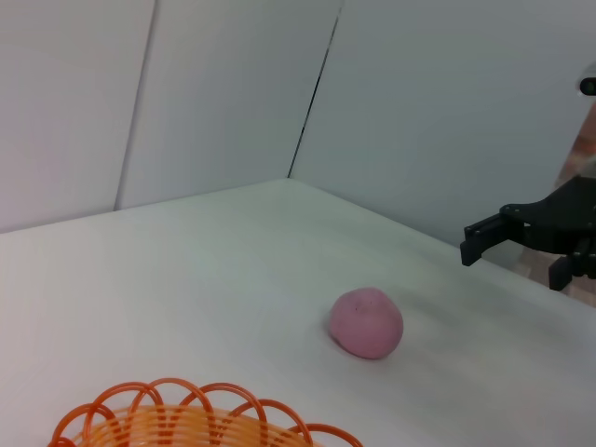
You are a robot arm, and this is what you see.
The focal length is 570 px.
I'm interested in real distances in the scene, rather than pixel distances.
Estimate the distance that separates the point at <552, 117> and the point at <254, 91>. 41.7cm
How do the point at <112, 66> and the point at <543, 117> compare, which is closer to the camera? the point at <112, 66>
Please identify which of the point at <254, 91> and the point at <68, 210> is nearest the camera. the point at <68, 210>
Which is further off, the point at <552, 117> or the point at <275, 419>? the point at <552, 117>
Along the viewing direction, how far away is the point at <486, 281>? 76.0cm
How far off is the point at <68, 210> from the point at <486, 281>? 52.6cm
